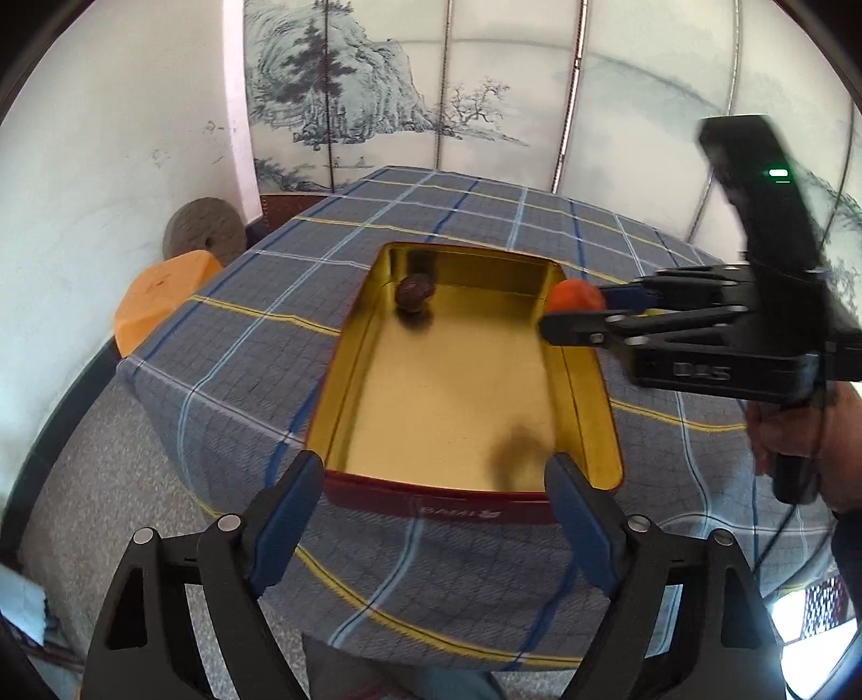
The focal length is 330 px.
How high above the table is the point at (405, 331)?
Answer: 0 millimeters
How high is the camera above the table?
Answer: 199 millimeters
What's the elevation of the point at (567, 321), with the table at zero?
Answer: 99 millimeters
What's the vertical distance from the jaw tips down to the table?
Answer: 79 millimeters
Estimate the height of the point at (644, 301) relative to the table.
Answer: 110 millimeters
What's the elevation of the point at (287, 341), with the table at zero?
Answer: 0 millimeters
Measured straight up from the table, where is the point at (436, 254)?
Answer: 40 millimeters
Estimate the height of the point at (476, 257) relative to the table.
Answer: 41 millimeters
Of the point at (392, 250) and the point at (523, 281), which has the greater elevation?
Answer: the point at (392, 250)
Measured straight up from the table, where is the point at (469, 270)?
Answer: 24 millimeters
